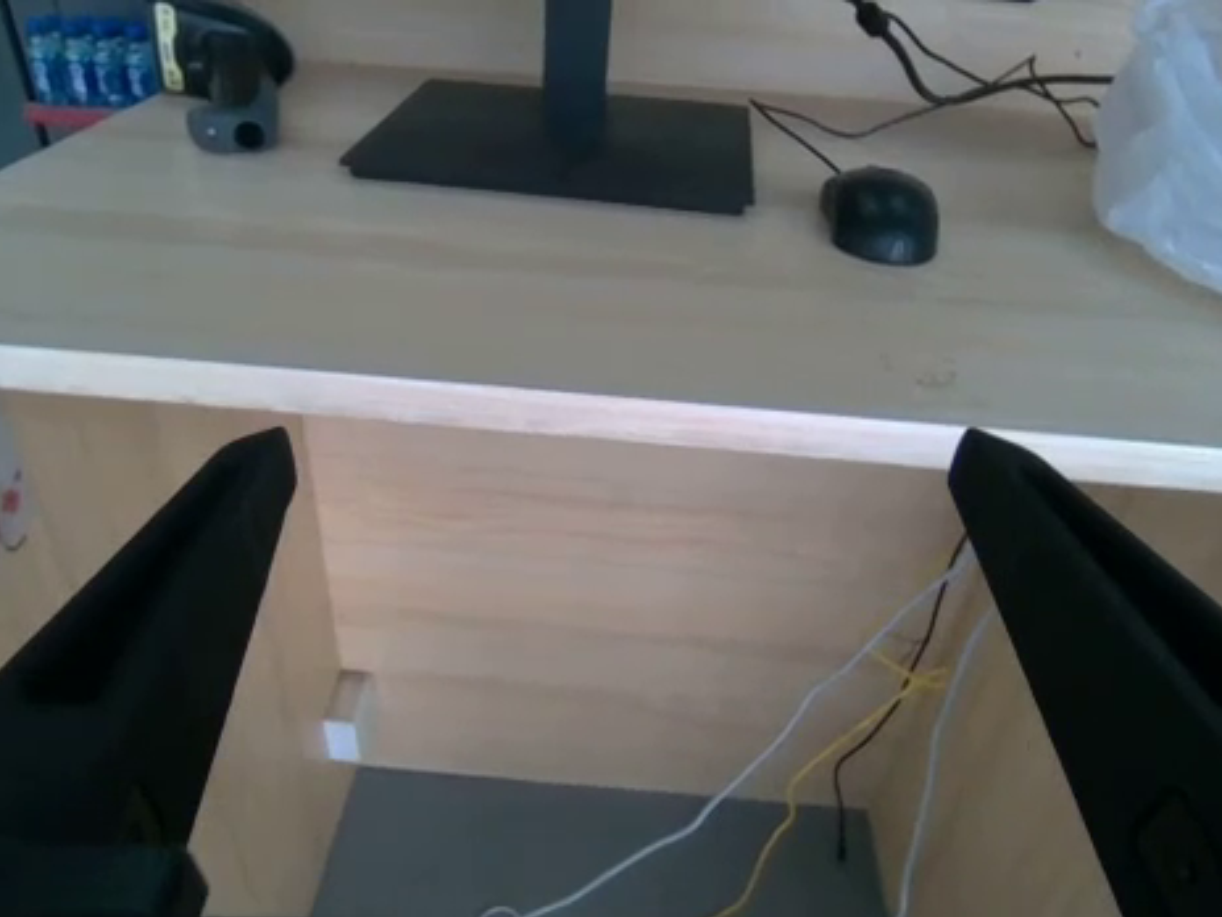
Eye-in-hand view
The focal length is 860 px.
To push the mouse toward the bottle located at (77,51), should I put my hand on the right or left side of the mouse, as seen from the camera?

right

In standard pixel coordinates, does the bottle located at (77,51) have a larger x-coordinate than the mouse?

no

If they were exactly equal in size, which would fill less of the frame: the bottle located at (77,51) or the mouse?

the bottle

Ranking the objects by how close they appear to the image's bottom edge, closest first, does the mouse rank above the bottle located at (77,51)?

yes

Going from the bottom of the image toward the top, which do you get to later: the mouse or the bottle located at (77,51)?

the bottle

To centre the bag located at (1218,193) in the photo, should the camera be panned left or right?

right

